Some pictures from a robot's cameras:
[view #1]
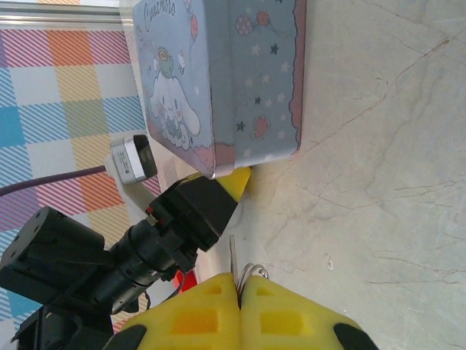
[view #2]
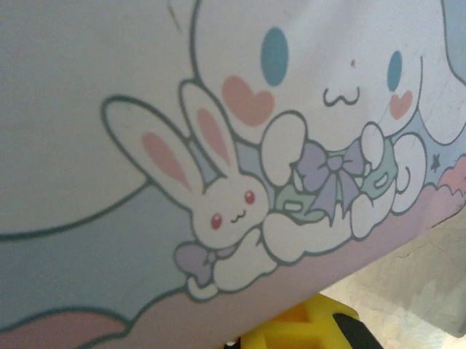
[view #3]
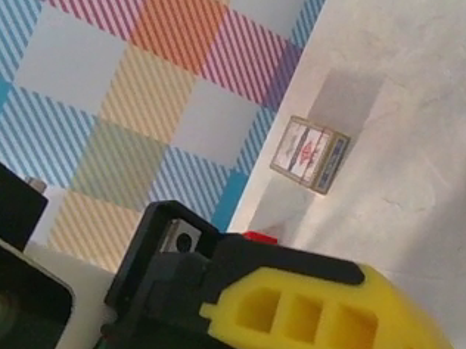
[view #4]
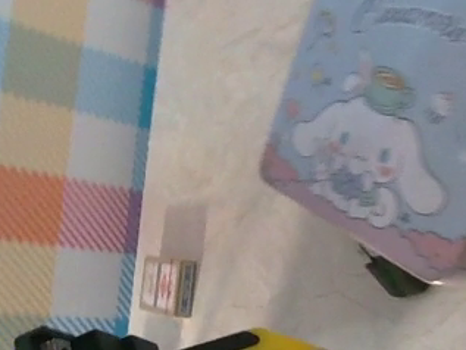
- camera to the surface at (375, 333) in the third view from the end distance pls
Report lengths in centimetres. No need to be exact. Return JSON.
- {"value_cm": 26}
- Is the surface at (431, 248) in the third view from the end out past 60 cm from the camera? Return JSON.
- {"value": false}
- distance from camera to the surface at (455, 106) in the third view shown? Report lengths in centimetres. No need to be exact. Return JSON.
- {"value_cm": 42}
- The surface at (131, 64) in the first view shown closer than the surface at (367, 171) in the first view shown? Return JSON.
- {"value": false}
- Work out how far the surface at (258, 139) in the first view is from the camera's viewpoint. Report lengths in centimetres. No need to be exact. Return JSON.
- {"value_cm": 20}
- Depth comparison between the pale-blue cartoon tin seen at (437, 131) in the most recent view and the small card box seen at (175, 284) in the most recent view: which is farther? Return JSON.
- {"value": "small card box"}
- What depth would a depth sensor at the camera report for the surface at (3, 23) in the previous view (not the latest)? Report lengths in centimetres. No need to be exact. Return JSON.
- {"value_cm": 61}
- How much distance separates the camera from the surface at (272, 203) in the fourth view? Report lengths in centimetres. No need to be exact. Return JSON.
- {"value_cm": 50}
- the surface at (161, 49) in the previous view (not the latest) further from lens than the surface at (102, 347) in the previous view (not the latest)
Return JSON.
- {"value": true}
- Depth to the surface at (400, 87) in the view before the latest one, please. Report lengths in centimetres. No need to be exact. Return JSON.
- {"value_cm": 48}
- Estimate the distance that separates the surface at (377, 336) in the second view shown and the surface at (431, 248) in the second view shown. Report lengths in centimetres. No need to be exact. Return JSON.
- {"value_cm": 11}
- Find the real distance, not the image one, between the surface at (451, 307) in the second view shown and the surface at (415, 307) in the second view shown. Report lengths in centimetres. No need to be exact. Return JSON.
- {"value_cm": 13}
